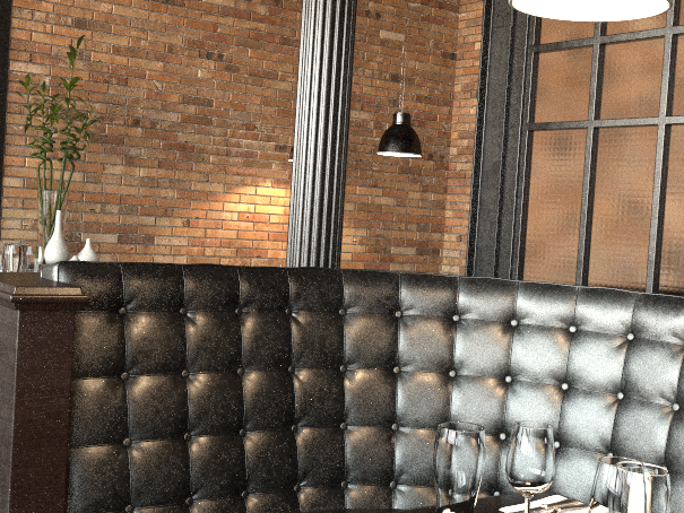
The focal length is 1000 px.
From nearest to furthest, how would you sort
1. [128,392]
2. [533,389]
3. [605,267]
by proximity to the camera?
[128,392] < [533,389] < [605,267]

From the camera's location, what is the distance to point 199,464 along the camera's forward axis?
2766mm

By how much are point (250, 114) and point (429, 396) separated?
5245mm

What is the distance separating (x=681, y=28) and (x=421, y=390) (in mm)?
1492

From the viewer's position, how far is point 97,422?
103 inches

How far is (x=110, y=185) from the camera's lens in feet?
24.1

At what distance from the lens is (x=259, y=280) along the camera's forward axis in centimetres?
296

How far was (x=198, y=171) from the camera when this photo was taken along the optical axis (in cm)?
776

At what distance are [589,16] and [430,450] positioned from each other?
1548 millimetres

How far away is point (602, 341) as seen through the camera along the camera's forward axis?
2945 millimetres

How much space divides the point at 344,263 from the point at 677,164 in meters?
5.41

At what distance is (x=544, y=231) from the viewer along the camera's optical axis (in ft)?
12.6

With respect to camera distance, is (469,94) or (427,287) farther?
(469,94)

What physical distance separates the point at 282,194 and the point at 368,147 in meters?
0.97

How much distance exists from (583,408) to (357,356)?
69cm

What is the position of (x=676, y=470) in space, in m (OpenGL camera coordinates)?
(0.90, -0.58, -2.70)

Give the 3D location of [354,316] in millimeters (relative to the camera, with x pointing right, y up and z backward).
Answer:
(39, -187, -3099)

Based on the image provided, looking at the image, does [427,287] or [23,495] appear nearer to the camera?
[23,495]

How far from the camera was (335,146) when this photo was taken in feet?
11.8

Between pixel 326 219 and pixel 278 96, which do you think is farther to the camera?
pixel 278 96

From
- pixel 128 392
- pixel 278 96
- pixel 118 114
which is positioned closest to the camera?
pixel 128 392

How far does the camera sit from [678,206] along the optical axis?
3.34 metres

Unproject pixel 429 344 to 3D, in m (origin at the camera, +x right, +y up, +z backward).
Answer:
(0.27, -0.27, -3.11)
